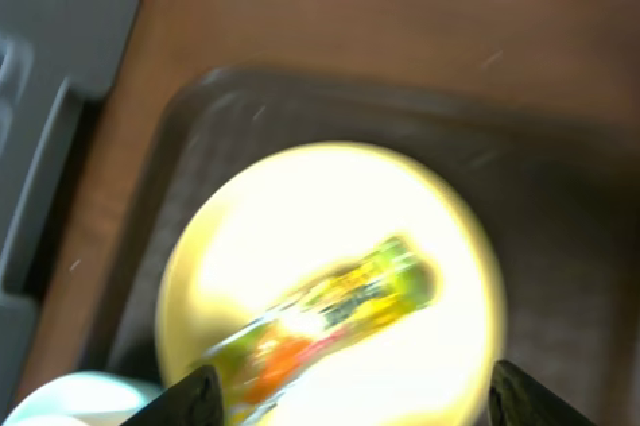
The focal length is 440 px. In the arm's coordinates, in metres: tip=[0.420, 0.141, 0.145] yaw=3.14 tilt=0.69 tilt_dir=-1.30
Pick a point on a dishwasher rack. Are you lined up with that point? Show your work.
Dishwasher rack: at (23, 54)
Where the gripper would land if it went straight down: (407, 366)
Error right in the picture: about -0.223 m
Error up in the picture: about 0.183 m
Picture right, in the arm's axes = (cos(yaw), sin(yaw)) = (cos(3.14), sin(3.14)) = (-1.000, 0.002)
Picture up, in the arm's axes = (-sin(yaw), cos(yaw)) = (-0.002, -1.000)
Move = error right * picture right + error up * picture up = -0.223 * (-1.000, 0.002) + 0.183 * (-0.002, -1.000) = (0.223, -0.183) m
Target = tip + move = (0.420, 0.141) + (0.223, -0.183) = (0.643, -0.042) m
Distance to move = sqrt(0.223^2 + (-0.183)^2) = 0.288 m
Lined up (within 0.02 m)? 0.288 >= 0.02, so no
